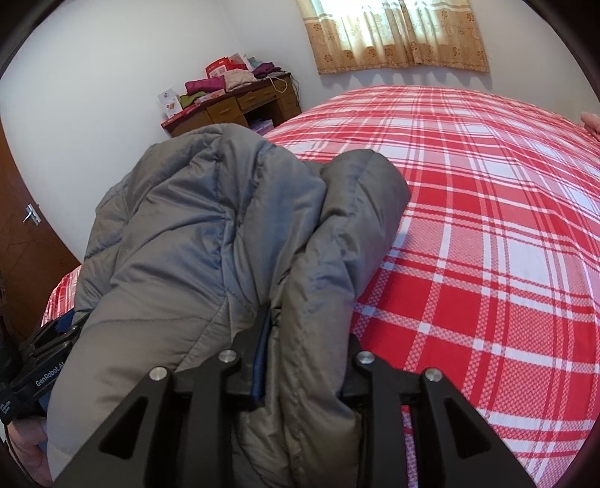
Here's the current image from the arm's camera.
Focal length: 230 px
### Work out how far point (403,149) is from point (315,266). (in centimetres) A rough figure will do. Number only.
28

### Work out how far point (136,277) is from point (171,178). (in centimetres) A rough figure will do. Number only.
8

### Work out how far point (345,163) is from point (302,333). (in centimetres) A rough figure will do. Number only.
11

### How much more distant from the viewpoint is point (345,163) than point (302,333) in centimetres? A rough figure will do. Number only.
6

### Quick one: depth of point (171,178) in centimetres? A rough figure will do. Number only.
15

### Say whether point (136,277) sits closer to the lens than point (403,149) does. Write 1 for yes and 0 for no.
1

### Estimate how far from the lens point (190,267) is. (in centimetres) A rough figure will do. Number only.
13

